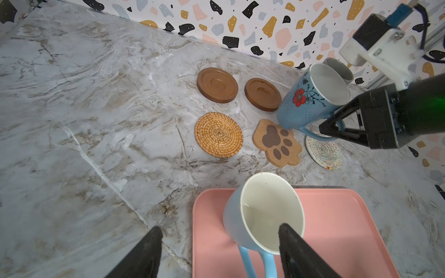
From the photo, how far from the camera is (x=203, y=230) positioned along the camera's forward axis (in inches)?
9.45

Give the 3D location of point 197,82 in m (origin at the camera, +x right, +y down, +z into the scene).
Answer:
(-0.057, -0.144, 0.386)

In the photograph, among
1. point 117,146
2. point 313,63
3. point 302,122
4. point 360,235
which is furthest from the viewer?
point 313,63

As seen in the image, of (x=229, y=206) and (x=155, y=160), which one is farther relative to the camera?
(x=155, y=160)

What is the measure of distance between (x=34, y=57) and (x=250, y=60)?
1.670 feet

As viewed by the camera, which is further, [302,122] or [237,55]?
[237,55]

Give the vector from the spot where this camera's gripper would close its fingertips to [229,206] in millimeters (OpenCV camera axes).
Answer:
(13, 26, 110)

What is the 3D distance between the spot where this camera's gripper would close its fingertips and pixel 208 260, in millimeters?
168

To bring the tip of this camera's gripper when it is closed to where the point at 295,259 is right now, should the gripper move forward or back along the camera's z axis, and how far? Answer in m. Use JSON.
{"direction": "back", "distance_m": 0.020}

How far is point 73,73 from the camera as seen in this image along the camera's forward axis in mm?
306

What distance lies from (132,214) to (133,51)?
351 millimetres

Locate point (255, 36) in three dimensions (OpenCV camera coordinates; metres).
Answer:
(0.120, -0.336, 0.519)

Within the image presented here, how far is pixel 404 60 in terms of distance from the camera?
0.573 ft

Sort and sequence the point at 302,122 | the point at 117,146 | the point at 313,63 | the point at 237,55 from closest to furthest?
the point at 117,146
the point at 302,122
the point at 237,55
the point at 313,63

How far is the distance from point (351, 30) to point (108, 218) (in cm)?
80.6

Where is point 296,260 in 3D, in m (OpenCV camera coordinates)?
(0.036, 0.051, 0.073)

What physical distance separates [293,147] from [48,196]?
0.441 meters

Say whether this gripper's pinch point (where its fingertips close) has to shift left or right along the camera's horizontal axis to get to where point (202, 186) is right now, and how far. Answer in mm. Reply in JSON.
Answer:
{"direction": "left", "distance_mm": 31}

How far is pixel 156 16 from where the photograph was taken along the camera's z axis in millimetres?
457

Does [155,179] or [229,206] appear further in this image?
[155,179]

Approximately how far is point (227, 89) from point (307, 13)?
1.167 feet

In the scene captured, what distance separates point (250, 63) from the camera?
50.5 cm

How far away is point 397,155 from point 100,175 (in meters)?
0.785

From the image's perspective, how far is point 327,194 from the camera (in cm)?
33.9

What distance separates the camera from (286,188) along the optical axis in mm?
199

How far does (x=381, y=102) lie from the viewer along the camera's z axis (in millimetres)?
177

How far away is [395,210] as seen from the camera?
1.242 feet
